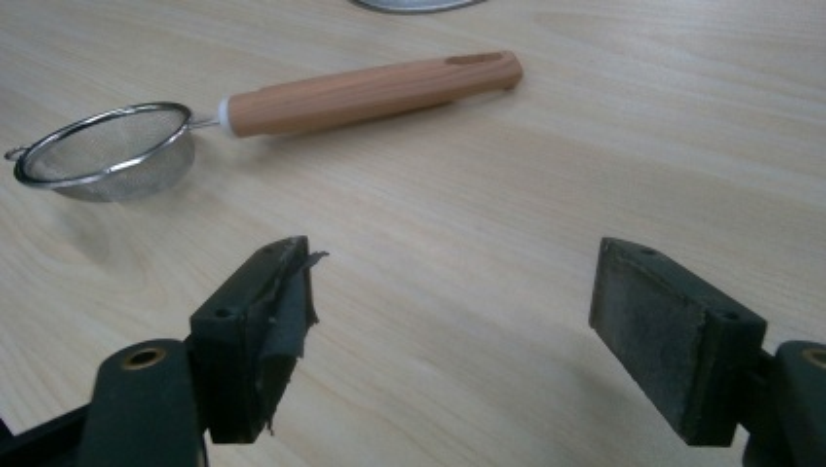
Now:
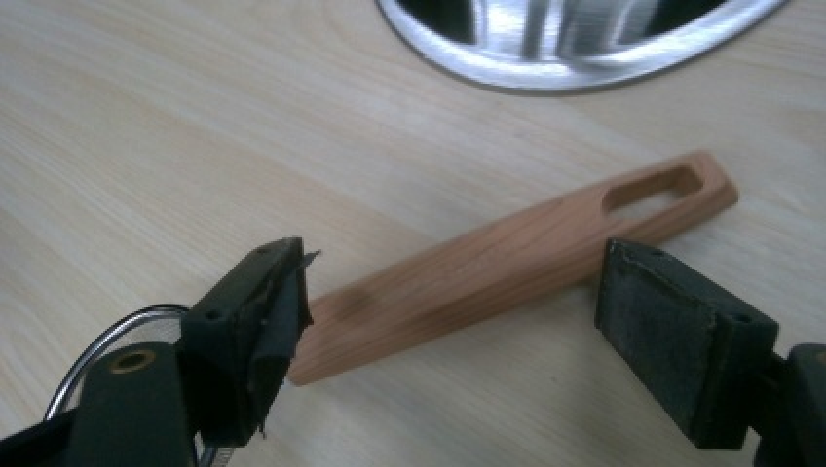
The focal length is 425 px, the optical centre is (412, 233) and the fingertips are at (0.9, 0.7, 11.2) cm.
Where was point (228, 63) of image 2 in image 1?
[233, 9]
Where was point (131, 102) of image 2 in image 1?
[156, 32]
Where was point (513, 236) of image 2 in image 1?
[397, 74]
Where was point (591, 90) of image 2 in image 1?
[443, 9]
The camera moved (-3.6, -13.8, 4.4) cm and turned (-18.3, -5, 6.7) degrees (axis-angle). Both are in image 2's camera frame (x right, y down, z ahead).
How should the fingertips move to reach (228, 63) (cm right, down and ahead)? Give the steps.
In image 1: (233, 9)
Lens distortion: small
With the camera's turn undone = (233, 9) rotated by (18.3, 5, -6.7) degrees = (198, -164)
Parallax in y = -164 − 63 = -227 px
Pixels from centre = -164 − 233 = -397 px
Depth = (focal length × move down − pixels from centre × move ahead) / parallax = (425 × (-13.8) − (-397) × 4.4) / (-227) = (-5865 − (-1746.8)) / (-227) = -4118.2 / (-227) = 18.1 cm
Right of the camera = (x − centre x) × depth / focal length = (228 − 412) × 18.1 / 425 = -7.8 cm
Down from the camera = (y − centre y) × depth / focal length = (63 − 233) × 18.1 / 425 = -7.2 cm
From the fingertips = (right, down, depth) − fingertips = (-7.8, -7.2, 18.1) − (0.9, 0.7, 11.2) = (-8.7, -7.9, 6.9) cm
Would the fingertips close on that exact spot? no
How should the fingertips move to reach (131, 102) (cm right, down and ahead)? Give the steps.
In image 1: (156, 32)
Lens distortion: small
With the camera's turn undone = (156, 32) rotated by (18.3, 5, -6.7) degrees = (122, -113)
Parallax in y = -113 − 102 = -215 px
Pixels from centre = -113 − 233 = -346 px
Depth = (focal length × move down − pixels from centre × move ahead) / parallax = (425 × (-13.8) − (-346) × 4.4) / (-215) = (-5865 − (-1522.4)) / (-215) = -4342.6 / (-215) = 20.2 cm
Right of the camera ≈ -13.5 cm
Down from the camera ≈ -6.3 cm
From the fingertips = (right, down, depth) − fingertips = (-13.5, -6.3, 20.2) − (0.9, 0.7, 11.2) = (-14.4, -7.0, 9.0) cm
Would the fingertips close on that exact spot? no
